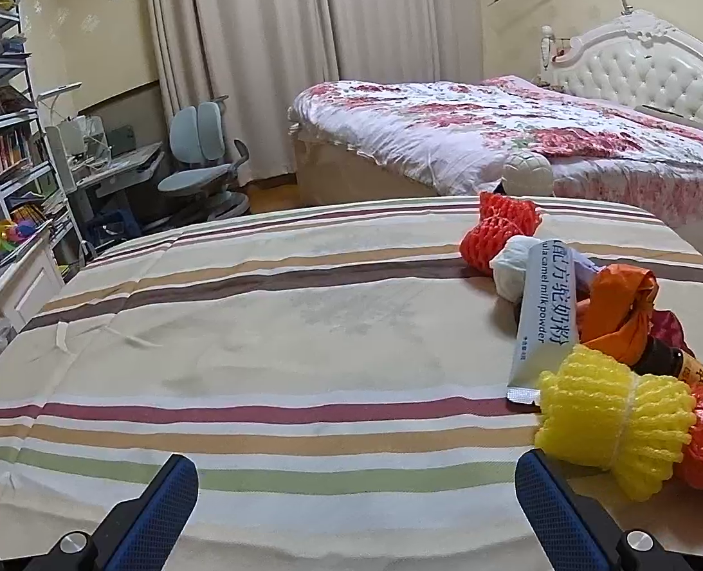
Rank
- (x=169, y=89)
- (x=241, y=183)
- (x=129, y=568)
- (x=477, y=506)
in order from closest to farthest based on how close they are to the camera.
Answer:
(x=129, y=568)
(x=477, y=506)
(x=169, y=89)
(x=241, y=183)

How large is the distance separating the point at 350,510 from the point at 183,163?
2.60m

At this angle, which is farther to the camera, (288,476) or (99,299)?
(99,299)

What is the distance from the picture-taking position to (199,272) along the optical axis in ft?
1.19

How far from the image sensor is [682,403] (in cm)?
11.1

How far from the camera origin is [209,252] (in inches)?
15.78

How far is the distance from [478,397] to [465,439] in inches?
1.12

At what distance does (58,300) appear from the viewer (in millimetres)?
377

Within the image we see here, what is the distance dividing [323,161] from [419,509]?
173.2 centimetres

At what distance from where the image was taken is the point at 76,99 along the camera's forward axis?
2.07m

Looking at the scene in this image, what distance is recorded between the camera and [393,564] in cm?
12.1

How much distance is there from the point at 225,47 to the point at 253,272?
2.62 metres

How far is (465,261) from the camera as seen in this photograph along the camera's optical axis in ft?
1.03

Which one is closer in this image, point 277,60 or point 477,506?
point 477,506

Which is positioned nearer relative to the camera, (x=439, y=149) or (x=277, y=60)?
(x=439, y=149)

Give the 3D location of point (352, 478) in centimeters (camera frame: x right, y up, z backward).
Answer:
(0.0, -8.4, -15.8)

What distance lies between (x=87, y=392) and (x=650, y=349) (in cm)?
34.7

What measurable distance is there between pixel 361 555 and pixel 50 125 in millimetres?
2120

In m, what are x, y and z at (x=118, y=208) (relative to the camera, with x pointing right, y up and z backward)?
(-1.510, 0.564, -2.241)

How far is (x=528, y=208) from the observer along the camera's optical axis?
27.4 cm

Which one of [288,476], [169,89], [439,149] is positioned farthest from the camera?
[169,89]

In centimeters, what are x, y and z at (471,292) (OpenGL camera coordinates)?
(8.6, -0.3, -27.5)

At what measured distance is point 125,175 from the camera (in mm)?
1735
